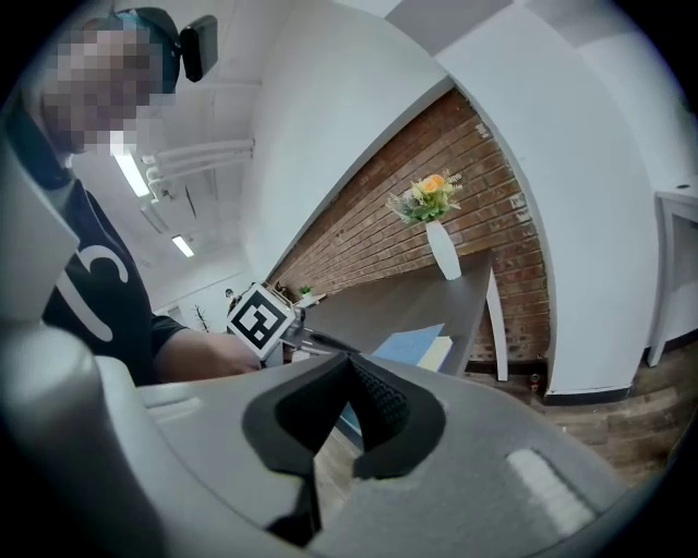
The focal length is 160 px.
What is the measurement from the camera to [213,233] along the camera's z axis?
341.1 cm

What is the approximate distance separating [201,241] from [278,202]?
353.0 centimetres

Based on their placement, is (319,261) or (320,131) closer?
(320,131)

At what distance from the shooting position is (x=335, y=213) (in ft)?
3.997

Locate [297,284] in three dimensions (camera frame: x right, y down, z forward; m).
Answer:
(-0.810, 0.124, 2.490)

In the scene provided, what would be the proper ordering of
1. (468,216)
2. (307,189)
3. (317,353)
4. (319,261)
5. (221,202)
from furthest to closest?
(221,202) → (319,261) → (307,189) → (468,216) → (317,353)

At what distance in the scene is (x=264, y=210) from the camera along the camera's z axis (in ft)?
6.514

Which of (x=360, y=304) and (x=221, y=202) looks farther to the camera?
(x=221, y=202)

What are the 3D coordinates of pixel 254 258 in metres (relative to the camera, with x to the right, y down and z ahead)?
(-2.205, -0.424, 3.529)

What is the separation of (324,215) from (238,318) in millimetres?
1296

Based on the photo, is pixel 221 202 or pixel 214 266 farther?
pixel 214 266

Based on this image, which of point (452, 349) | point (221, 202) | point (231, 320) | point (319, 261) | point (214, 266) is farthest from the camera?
point (214, 266)

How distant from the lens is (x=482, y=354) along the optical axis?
2.523 ft

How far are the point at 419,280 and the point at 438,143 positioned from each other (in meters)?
0.623

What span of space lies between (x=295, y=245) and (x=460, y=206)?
1.803 meters

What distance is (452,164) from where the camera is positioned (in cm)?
56.0

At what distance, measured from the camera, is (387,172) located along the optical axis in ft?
2.592

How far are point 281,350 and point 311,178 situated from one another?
120.1 centimetres

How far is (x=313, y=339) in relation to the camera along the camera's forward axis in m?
0.222

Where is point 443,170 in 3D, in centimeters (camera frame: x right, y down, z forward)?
(41.5, -47.2, 59.9)

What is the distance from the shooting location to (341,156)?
0.797 m

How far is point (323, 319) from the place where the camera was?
84.7cm

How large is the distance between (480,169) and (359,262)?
93.4 centimetres
